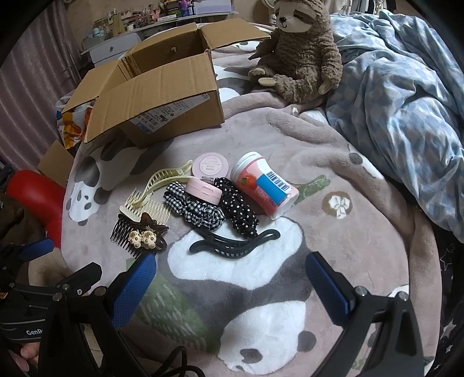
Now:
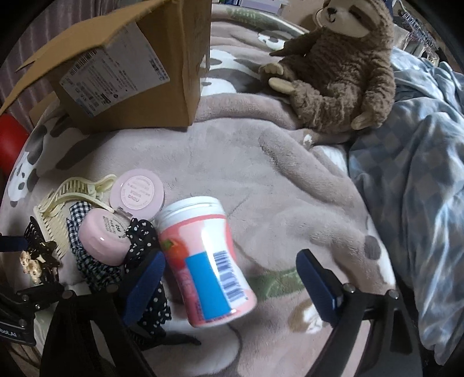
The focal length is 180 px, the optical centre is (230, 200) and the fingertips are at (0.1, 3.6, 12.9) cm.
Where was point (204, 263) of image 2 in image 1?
[265, 179]
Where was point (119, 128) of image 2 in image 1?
[173, 137]
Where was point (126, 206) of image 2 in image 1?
[207, 174]
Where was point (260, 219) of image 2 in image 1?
[284, 161]
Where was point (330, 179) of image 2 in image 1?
[316, 129]
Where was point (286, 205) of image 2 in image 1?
[296, 151]
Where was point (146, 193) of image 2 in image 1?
[217, 164]
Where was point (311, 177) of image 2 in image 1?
[304, 131]
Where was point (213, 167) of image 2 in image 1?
[246, 142]
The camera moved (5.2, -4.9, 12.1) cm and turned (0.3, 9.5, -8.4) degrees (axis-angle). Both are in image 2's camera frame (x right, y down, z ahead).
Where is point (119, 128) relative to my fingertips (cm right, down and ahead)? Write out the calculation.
In image 1: (173, 137)
Lens distortion: too large to triangulate
Estimated depth ≈ 19.7 cm
Right of the camera ≈ -15.1 cm
Down from the camera ≈ -9.8 cm
Offset = (right, down, depth) - fingertips = (-15.1, -9.8, 19.7) - (0.1, 3.6, 12.9) = (-15.2, -13.4, 6.8) cm
Is that point where the fingertips would close? no
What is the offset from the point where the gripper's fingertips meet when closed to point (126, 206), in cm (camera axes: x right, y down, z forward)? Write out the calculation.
In image 1: (207, 174)
Lens distortion: too large to triangulate
Estimated depth ≈ 14.8 cm
Right of the camera ≈ -9.8 cm
Down from the camera ≈ 0.6 cm
Offset = (right, down, depth) - fingertips = (-9.8, 0.6, 14.8) - (0.1, 3.6, 12.9) = (-9.9, -3.0, 1.9) cm
Is that point where the fingertips would close? no
